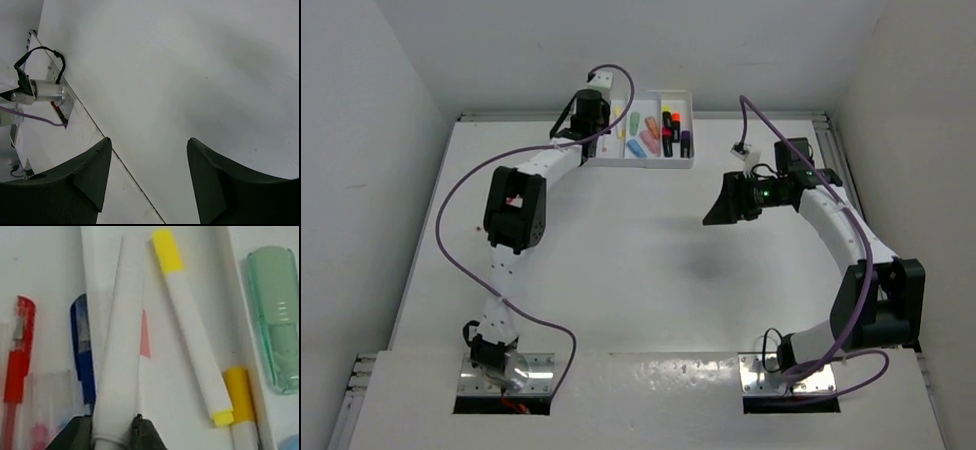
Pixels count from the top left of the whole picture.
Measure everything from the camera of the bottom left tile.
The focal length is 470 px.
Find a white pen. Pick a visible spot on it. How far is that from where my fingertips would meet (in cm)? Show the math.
Where the fingertips would meet: at (108, 430), depth ≈ 14.9 cm
White pen: at (121, 347), depth ≈ 16.2 cm
Forward = object depth - fingertip depth = 16.2 - 14.9 = 1.3 cm
Right of the fingertips ≈ 0.4 cm
Down from the fingertips ≈ -2.7 cm
Distance = sqrt(forward^2 + right^2 + down^2) = sqrt(1.3^2 + 0.4^2 + (-2.7)^2) = 3.0 cm
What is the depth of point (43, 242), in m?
0.296
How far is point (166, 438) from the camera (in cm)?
24.9
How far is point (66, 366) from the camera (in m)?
0.267
